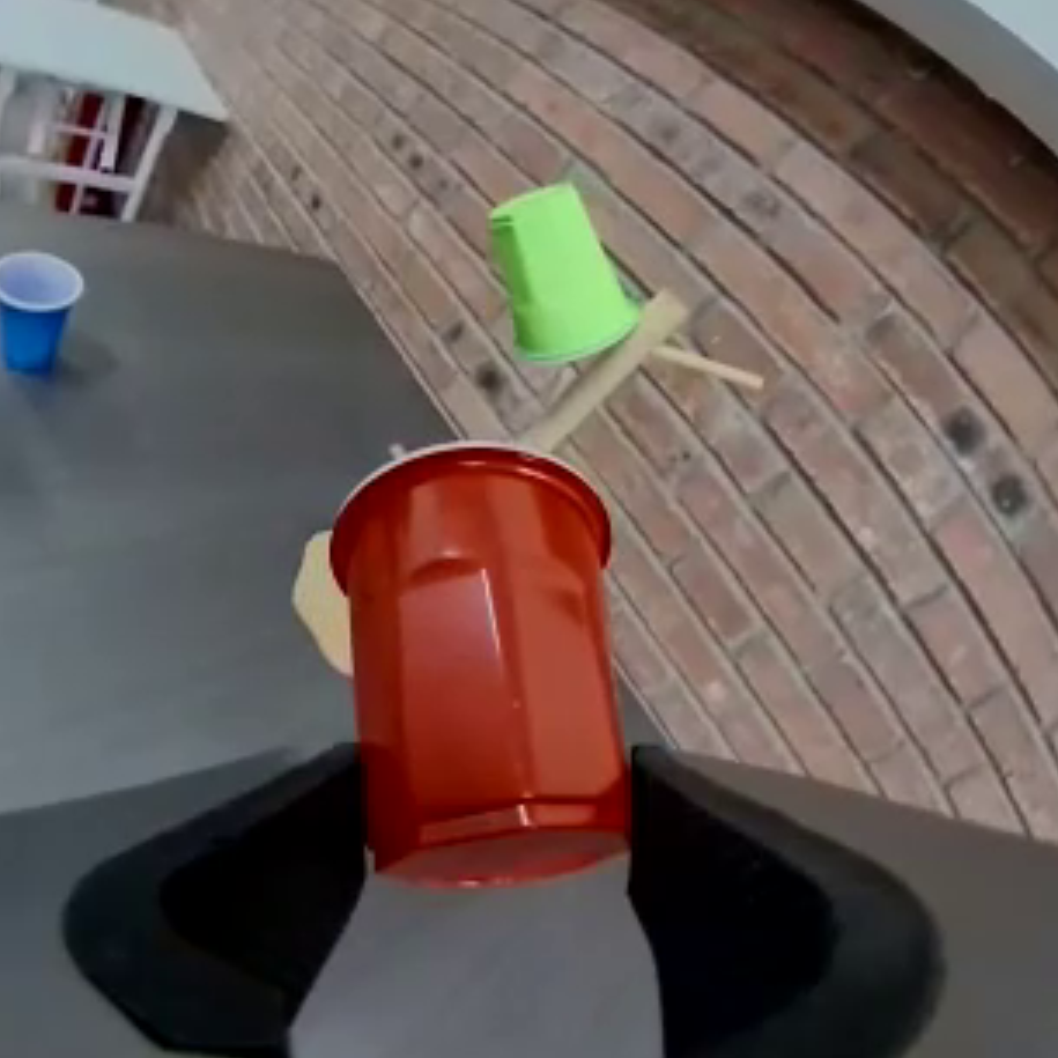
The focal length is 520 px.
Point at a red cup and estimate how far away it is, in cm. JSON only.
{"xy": [473, 664], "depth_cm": 8.5}
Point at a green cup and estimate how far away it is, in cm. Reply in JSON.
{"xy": [560, 275], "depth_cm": 25.0}
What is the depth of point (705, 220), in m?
0.494
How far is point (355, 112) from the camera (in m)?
0.768
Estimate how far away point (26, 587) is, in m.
0.272
